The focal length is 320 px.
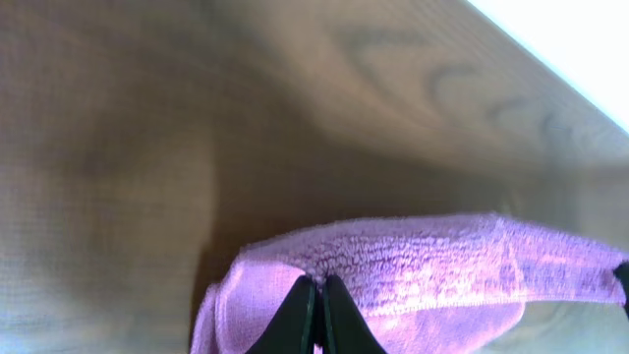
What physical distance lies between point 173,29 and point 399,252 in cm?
14.8

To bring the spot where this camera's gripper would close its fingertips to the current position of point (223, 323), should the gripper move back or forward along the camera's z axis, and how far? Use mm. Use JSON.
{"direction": "forward", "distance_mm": 61}

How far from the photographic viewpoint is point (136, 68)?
0.145 metres

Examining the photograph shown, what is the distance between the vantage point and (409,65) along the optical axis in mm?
257

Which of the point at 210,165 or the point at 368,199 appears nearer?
the point at 210,165

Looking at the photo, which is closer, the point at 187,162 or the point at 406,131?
the point at 187,162

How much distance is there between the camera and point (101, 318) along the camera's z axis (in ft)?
0.443

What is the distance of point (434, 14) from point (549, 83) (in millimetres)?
260

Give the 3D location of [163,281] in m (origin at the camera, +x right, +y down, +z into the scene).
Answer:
(-0.072, 0.049, 0.149)

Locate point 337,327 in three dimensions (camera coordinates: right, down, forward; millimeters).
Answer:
(4, 30, 63)

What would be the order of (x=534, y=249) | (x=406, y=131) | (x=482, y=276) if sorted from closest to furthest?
(x=482, y=276), (x=534, y=249), (x=406, y=131)

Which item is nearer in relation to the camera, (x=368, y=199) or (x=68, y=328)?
(x=68, y=328)

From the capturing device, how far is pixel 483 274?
181 millimetres

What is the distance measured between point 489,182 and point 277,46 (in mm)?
259

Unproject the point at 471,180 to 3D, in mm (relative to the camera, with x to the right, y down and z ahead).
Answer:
(149, 2, 307)

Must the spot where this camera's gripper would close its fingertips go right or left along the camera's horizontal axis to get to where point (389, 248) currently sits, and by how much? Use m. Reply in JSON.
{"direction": "right", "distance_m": 0.030}

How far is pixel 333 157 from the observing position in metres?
0.210

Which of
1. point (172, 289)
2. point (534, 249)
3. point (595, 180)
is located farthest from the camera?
point (595, 180)

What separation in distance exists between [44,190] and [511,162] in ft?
1.318

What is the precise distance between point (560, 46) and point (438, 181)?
31.1 cm

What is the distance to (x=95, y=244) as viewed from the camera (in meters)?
0.135

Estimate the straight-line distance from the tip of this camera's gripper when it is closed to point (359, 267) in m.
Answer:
0.028

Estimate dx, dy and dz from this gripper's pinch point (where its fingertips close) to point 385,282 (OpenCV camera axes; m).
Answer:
(0.029, 0.009, 0.034)

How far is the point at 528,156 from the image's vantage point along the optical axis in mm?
383

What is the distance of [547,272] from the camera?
0.719 ft

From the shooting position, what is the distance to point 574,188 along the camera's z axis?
0.478 metres

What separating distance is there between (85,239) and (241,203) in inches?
2.76
